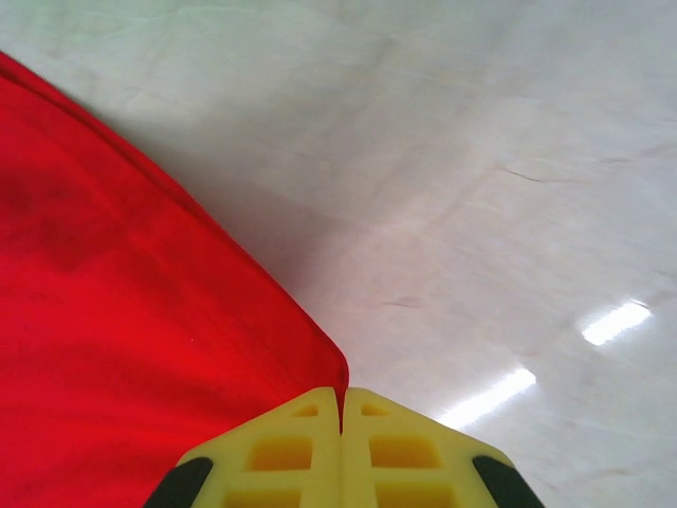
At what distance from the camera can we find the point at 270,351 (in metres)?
0.186

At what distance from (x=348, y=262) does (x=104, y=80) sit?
14.2cm

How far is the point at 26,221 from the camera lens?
19.8 centimetres

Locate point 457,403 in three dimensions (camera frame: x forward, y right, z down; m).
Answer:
(0.181, 0.054, 0.065)

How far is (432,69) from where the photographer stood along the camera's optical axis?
159mm

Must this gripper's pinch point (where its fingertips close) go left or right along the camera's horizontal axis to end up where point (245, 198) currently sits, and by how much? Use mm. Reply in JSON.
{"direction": "left", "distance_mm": 41}

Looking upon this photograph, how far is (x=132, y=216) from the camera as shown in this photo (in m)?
0.190

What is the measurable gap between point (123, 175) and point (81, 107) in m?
0.042

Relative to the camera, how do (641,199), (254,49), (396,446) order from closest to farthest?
(396,446), (641,199), (254,49)

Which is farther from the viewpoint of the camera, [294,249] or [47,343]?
[47,343]

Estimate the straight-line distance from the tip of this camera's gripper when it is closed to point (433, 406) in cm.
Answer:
10.5

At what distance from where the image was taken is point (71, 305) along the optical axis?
0.663 ft

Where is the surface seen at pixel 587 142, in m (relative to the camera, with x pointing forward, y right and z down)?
(0.151, 0.093, -0.042)

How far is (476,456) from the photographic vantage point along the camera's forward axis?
0.063 m

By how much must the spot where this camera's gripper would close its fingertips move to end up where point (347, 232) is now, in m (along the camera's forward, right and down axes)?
(0.086, 0.004, -0.045)

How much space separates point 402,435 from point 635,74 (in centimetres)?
15.2

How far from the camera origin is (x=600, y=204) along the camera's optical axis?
0.154 m

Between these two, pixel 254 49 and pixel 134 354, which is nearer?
pixel 254 49

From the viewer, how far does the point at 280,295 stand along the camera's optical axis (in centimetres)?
18.8

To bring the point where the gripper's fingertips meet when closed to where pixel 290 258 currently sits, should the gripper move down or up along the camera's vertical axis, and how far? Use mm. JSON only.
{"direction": "up", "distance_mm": 34}

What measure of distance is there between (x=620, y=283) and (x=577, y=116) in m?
0.065

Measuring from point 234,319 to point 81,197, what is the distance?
0.301 feet

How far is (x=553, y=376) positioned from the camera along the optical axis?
0.170 meters

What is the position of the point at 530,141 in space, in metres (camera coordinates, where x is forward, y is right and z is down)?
(0.156, 0.074, -0.043)

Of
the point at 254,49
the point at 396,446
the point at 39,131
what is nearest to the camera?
the point at 396,446

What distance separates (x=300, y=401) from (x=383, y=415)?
17mm

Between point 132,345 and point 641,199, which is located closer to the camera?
point 641,199
